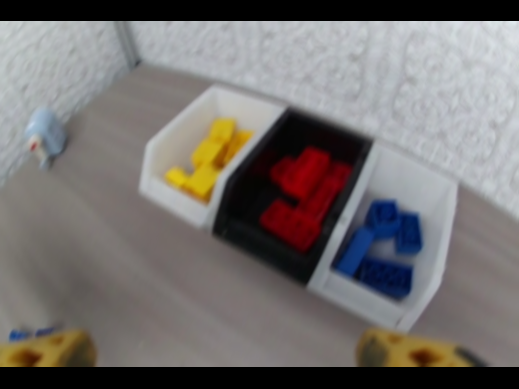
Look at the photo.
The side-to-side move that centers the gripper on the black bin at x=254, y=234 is 0.024 metres right.
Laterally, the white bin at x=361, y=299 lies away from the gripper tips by 0.126 metres right.
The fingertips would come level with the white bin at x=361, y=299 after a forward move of 0.130 metres.
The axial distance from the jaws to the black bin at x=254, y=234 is 0.203 metres.
